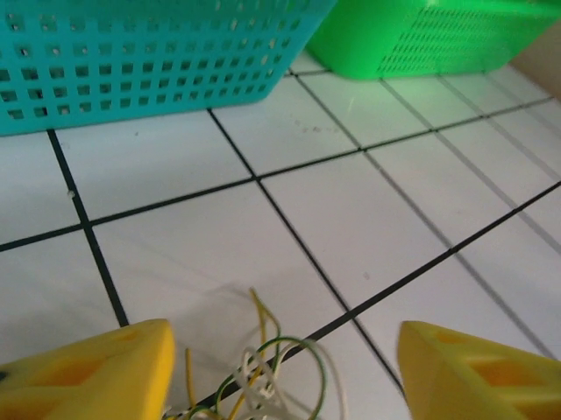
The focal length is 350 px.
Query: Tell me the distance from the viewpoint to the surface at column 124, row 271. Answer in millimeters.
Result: 161 millimeters
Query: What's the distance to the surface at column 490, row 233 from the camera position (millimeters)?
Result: 256 millimeters
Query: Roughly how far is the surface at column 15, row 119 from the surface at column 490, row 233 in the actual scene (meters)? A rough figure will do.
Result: 0.31 meters
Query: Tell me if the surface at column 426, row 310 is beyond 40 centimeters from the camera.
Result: no
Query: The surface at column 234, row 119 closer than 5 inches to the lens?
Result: no
